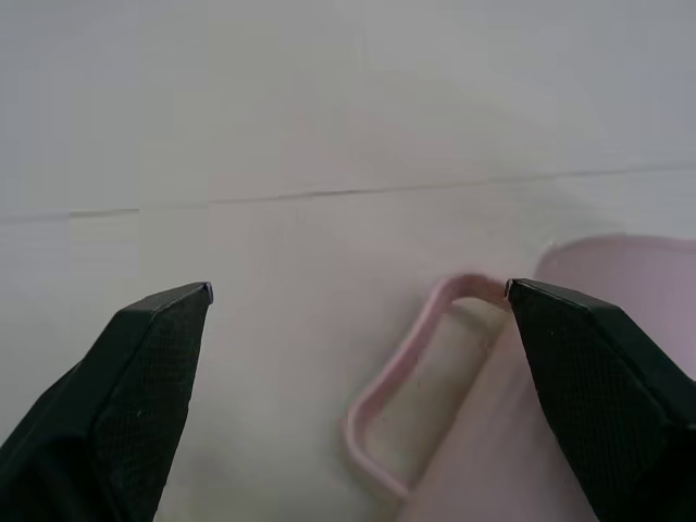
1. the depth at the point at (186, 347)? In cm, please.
8.5
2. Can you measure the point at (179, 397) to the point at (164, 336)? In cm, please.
1.4
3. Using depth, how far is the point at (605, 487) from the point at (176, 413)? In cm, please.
7.2
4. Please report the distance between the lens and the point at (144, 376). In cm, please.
6.6
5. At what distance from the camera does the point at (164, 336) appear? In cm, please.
7.5
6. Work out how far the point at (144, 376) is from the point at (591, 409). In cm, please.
7.2
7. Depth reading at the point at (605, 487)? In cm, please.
6.6
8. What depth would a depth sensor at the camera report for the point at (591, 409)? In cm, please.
6.9
